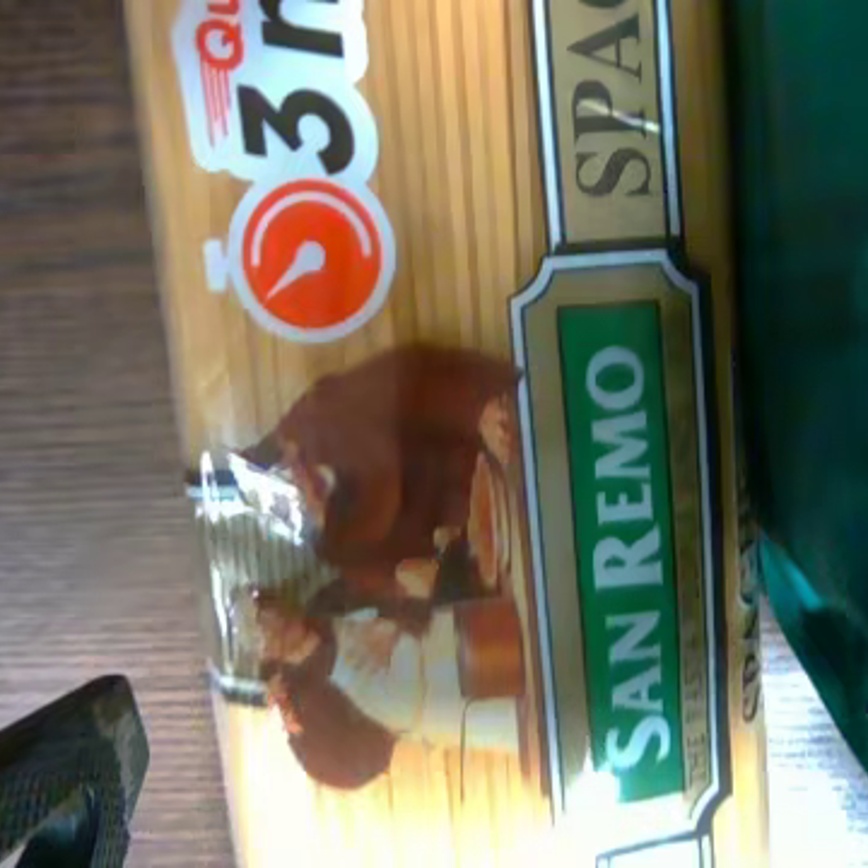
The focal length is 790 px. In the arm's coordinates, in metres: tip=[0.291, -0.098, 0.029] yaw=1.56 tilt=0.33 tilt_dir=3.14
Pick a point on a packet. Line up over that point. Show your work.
Packet: pixel (437, 165)
Spot straight below the gripper: (529, 694)
Error right in the image ≈ -0.012 m
Error up in the image ≈ 0.066 m
Image right, in the arm's axes = (cos(yaw), sin(yaw)) = (cos(1.56), sin(1.56)) = (0.011, 1.000)
Image up, in the arm's axes = (-sin(yaw), cos(yaw)) = (-1.000, 0.011)
Move = error right * image right + error up * image up = -0.012 * (0.011, 1.000) + 0.066 * (-1.000, 0.011) = (-0.066, -0.011) m
Goal = tip + move = (0.291, -0.098) + (-0.066, -0.011) = (0.225, -0.109) m
Length of the move = sqrt((-0.066)^2 + (-0.011)^2) = 0.067 m
Lined up before moving (within 0.02 m)? 0.067 >= 0.02, so no
